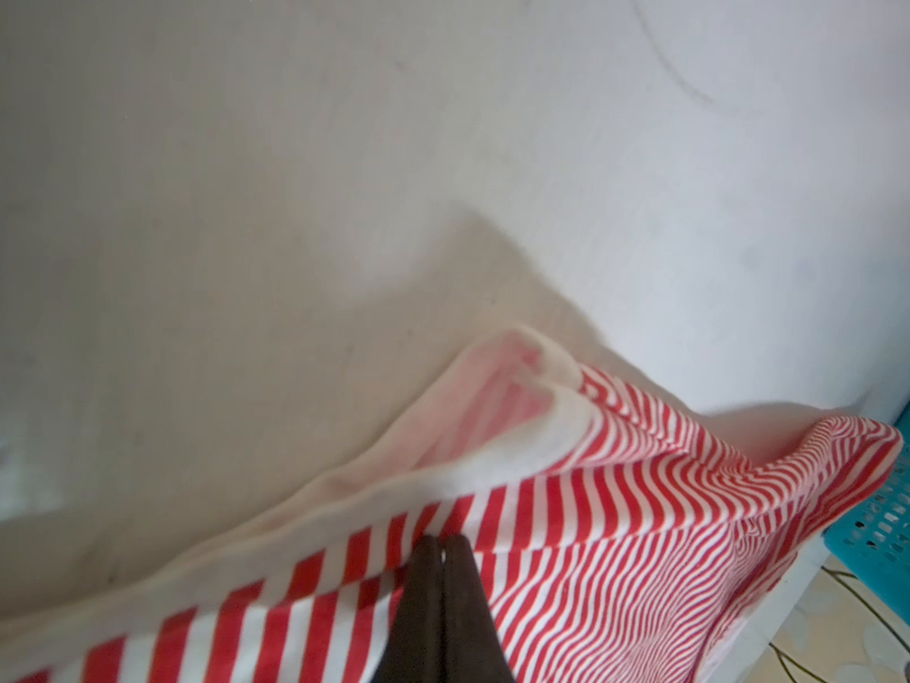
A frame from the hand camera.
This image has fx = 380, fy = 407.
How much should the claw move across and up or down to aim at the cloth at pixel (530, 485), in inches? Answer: 0.9 in to the right / 0.3 in up
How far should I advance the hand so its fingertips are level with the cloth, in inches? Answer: 0.5 in
